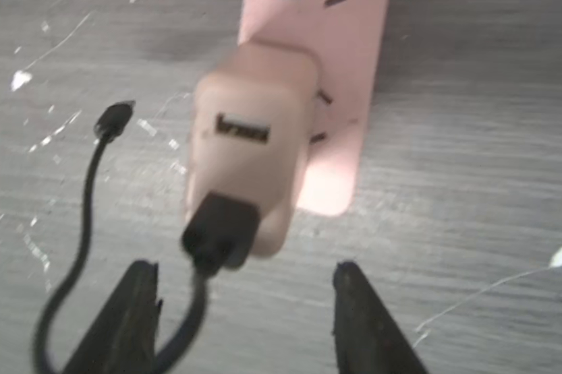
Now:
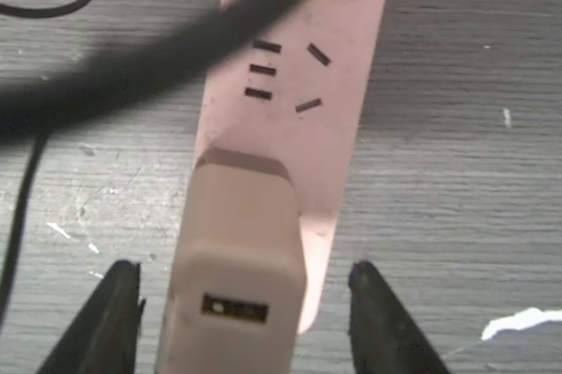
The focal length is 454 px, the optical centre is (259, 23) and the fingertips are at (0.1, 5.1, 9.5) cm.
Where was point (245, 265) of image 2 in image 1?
[251, 94]
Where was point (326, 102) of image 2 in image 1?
out of view
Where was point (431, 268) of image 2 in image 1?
[489, 184]
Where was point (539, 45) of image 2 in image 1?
out of view
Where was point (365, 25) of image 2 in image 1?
out of view
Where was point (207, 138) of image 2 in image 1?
[249, 31]
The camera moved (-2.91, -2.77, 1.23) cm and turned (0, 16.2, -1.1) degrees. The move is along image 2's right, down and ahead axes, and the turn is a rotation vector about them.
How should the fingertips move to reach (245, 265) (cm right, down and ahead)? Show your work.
Same point in image 1: (251, 94)
Lens distortion: small
Corrected for the turn = (251, 94) rotated by (0, -16.2, 1.1) degrees = (117, 96)
Disparity in y = 96 - 265 = -169 px
Pixels from centre = 96 - 23 = 73 px
Depth = (focal length × move down - pixels from centre × move ahead) / disparity = (454 × (-2.77) - 73 × 1.23) / (-169) = (-1257.58 - 89.79) / (-169) = -1347.37 / (-169) = 8.0 cm
Right of the camera ≈ -0.2 cm
Down from the camera ≈ 4.0 cm
Offset = (right, down, depth) - fingertips = (-0.2, 4.0, 8.0) - (0.1, 5.1, 9.5) = (-0.3, -1.1, -1.5) cm
Would the fingertips close on that exact spot? maybe
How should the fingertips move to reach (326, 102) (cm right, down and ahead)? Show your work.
Same point in image 1: out of view, so can't triangulate
Estimated depth ≈ 12.0 cm
Right of the camera ≈ 1.8 cm
Down from the camera ≈ 1.9 cm
Offset = (right, down, depth) - fingertips = (1.8, 1.9, 12.0) - (0.1, 5.1, 9.5) = (1.7, -3.2, 2.5) cm
Would the fingertips close on that exact spot? no
